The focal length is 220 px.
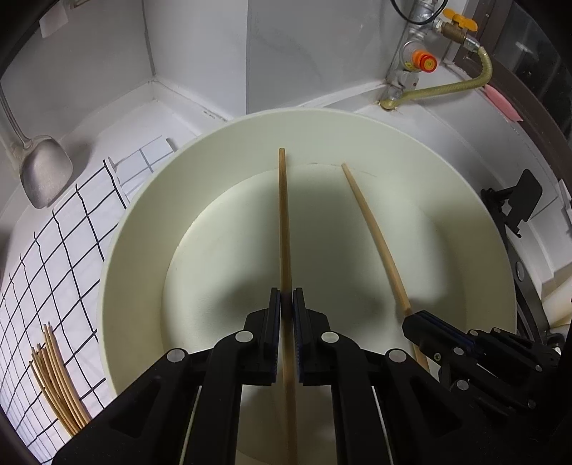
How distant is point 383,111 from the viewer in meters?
0.313

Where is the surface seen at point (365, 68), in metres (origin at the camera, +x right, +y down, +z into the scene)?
(0.118, -0.253, 0.235)

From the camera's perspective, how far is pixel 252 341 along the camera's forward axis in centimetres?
7.5

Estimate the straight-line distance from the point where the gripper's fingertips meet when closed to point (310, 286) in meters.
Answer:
0.026

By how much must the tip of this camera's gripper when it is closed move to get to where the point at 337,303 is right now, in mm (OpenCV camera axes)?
(36, 10, 15)

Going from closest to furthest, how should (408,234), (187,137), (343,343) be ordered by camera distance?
(343,343) < (408,234) < (187,137)

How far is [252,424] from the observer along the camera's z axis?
105mm

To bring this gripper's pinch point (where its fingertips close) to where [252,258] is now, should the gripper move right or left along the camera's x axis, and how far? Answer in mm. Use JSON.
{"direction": "left", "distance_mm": 23}

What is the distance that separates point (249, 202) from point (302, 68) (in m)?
0.149

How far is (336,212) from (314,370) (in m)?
0.133

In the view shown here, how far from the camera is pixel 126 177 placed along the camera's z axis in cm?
18.7

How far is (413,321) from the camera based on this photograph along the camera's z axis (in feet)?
0.381

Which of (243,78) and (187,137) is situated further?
(187,137)

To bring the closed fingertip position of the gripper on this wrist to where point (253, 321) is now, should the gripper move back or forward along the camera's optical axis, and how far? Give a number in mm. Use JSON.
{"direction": "back", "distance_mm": 38}

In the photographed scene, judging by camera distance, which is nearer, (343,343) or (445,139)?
(343,343)

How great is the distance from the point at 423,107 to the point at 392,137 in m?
0.250

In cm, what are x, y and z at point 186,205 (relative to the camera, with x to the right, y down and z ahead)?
(-7.0, -2.4, 14.3)

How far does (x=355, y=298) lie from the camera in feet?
0.487

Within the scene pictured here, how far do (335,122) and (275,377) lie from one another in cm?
18.0

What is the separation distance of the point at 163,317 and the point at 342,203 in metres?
0.166

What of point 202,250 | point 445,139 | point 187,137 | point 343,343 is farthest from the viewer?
point 445,139

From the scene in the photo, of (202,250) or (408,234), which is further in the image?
(408,234)

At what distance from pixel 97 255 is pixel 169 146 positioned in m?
0.143

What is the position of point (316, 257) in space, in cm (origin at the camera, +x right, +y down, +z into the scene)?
(2.3, 1.3, 15.9)

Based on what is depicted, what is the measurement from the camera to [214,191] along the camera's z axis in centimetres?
16.2

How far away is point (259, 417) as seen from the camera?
0.354ft

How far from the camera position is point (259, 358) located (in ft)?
0.231
